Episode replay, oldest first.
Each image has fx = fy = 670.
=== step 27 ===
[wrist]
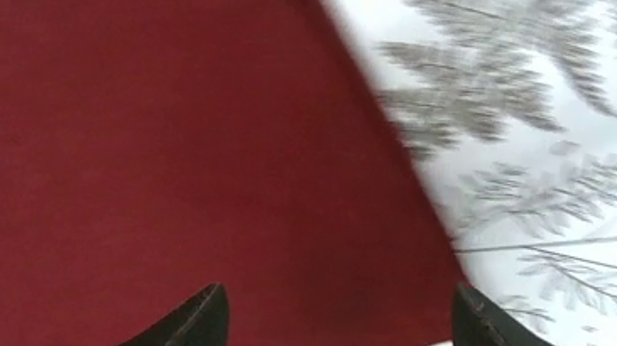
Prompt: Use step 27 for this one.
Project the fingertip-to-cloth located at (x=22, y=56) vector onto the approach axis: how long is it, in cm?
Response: approximately 5.4 centimetres

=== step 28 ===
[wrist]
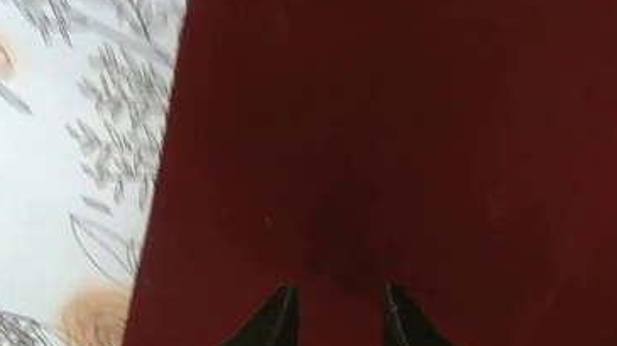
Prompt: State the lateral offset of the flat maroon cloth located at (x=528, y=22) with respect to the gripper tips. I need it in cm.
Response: 3.5 centimetres to the right

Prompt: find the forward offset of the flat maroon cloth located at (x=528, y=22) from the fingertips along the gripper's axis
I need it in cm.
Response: approximately 2.3 centimetres

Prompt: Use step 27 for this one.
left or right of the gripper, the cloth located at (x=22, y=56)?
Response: left

